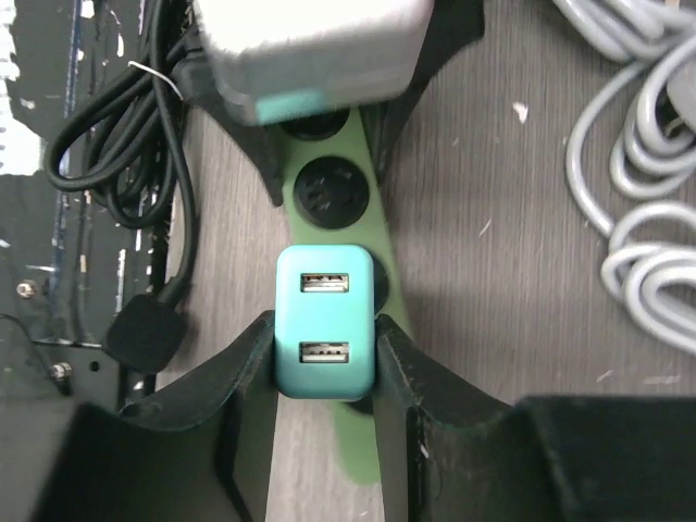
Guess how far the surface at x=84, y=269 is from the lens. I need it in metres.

~0.272 metres

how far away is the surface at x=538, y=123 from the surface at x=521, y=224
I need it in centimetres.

~5.4 centimetres

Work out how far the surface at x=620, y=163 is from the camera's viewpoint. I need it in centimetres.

~23.7 centimetres

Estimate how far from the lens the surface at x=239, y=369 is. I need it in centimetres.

~9.6 centimetres

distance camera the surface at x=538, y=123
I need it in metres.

~0.250 metres

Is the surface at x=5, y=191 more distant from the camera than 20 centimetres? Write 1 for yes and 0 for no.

1

